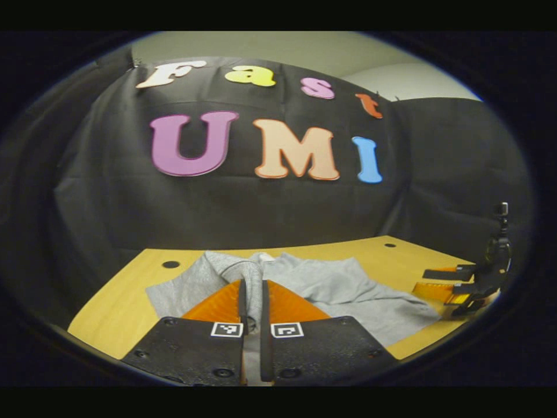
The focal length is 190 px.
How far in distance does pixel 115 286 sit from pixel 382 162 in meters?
1.165

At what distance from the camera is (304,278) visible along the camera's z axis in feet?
1.399

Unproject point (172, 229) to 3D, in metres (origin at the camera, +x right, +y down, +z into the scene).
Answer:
(-0.359, 0.077, 0.554)

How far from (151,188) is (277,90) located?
0.634 meters

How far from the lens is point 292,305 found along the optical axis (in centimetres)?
9.6

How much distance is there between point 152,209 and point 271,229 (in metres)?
0.430

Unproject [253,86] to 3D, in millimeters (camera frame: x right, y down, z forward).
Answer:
(-80, -538, 568)

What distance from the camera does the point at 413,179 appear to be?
791 millimetres

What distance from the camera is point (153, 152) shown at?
1.579 ft

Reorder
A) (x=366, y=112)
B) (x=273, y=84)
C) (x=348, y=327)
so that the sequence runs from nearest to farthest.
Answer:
(x=348, y=327)
(x=273, y=84)
(x=366, y=112)

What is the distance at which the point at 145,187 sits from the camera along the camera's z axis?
0.495 meters

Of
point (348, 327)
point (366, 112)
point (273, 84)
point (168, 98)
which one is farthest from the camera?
point (366, 112)

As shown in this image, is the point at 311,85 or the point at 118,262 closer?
the point at 118,262

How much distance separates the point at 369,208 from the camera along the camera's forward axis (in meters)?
0.814

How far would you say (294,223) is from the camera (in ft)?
2.290

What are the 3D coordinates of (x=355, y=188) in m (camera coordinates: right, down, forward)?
(0.347, -0.104, 0.773)

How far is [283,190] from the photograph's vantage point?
660mm

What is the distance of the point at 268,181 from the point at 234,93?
406 millimetres

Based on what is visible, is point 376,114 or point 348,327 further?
point 376,114

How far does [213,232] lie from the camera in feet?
1.977

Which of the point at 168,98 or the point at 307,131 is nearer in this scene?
the point at 168,98

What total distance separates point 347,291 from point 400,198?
2.411 ft

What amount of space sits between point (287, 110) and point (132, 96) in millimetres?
613
